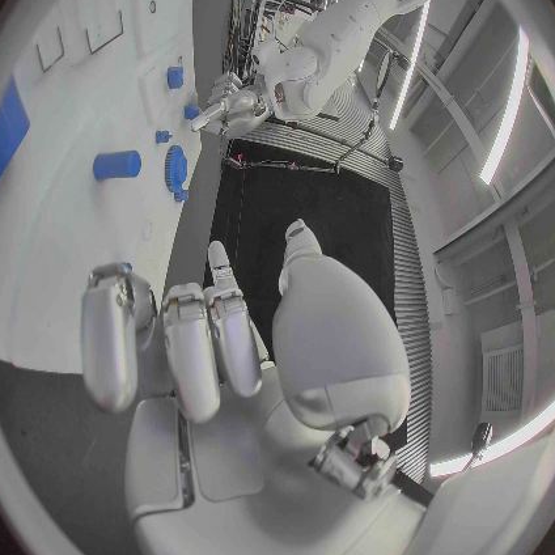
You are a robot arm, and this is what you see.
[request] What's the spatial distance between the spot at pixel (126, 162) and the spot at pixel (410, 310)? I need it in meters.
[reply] Roughly 1.720 meters.
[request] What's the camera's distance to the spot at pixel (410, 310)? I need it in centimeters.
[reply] It's about 124.5 centimeters away.
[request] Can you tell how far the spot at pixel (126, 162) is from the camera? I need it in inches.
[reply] About 3.3 inches.
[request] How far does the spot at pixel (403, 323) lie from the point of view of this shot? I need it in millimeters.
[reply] It's 1203 millimeters away.
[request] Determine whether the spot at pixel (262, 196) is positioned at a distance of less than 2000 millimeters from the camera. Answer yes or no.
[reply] Yes
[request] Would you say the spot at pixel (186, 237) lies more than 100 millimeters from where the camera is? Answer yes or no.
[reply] Yes
